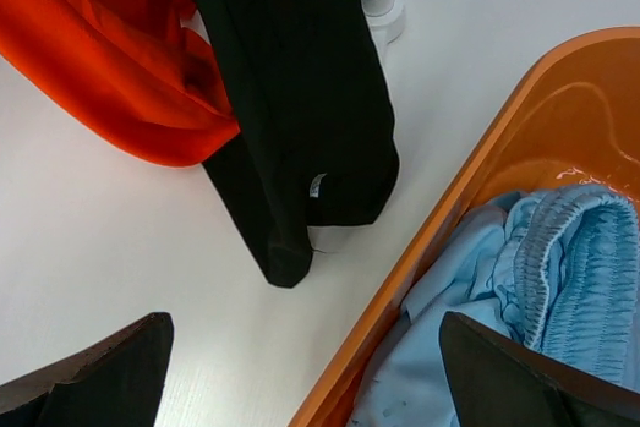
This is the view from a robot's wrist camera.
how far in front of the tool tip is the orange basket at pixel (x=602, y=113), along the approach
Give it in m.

0.220 m.

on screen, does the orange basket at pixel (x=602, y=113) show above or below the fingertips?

Above.

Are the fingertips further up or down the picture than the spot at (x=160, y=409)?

Up.

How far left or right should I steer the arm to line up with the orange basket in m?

0.214 m to the right.

